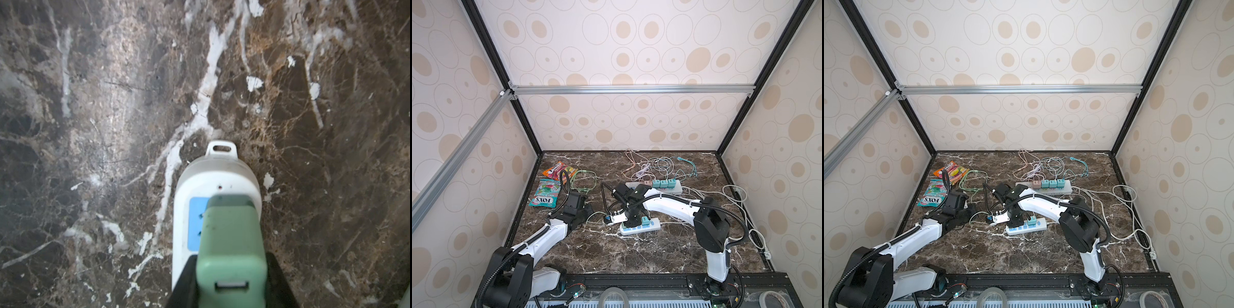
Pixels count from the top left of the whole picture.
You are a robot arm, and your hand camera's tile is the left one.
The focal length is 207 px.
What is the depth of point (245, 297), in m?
0.07
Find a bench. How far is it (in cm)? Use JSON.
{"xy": [65, 125], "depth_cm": 12.7}
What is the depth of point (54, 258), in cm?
15.1
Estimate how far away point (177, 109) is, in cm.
12.9
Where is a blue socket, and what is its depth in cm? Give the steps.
Location: (194, 223)
Edge pixels: (189, 249), (200, 197)
Size in the image = √((200 − 189)² + (249 − 197)²) = 53 px
Actual size ≈ 3.1 cm
Distance = focal length × actual size ÷ size in the image = 207 × 3.1 ÷ 53 = 12.1 cm
